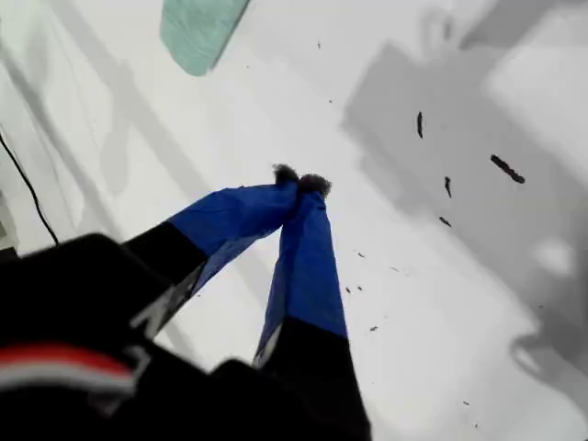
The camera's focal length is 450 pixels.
What's the camera's distance to the spot at pixel (x=469, y=45)?
Answer:
It's 7.0 inches away.
What's the camera's distance to the spot at pixel (x=493, y=390)?
Answer:
It's 8.8 inches away.
What's the camera's distance to the spot at pixel (x=198, y=131)?
Answer:
It's 11.7 inches away.
